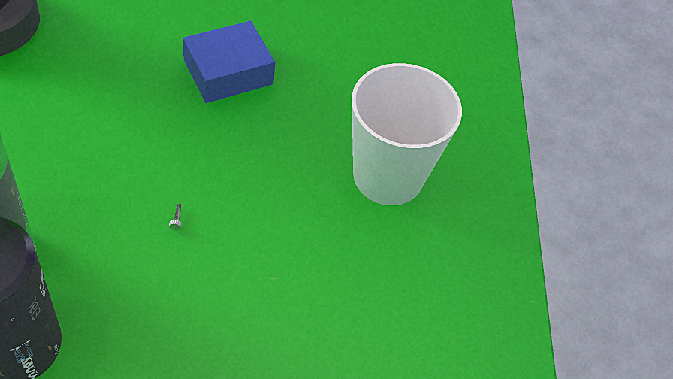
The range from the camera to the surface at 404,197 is 72.9 centimetres.
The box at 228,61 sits 77.2 centimetres from the camera.
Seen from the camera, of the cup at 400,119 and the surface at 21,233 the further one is the cup at 400,119.
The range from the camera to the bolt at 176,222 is 69.5 centimetres.
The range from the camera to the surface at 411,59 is 84.1 centimetres.
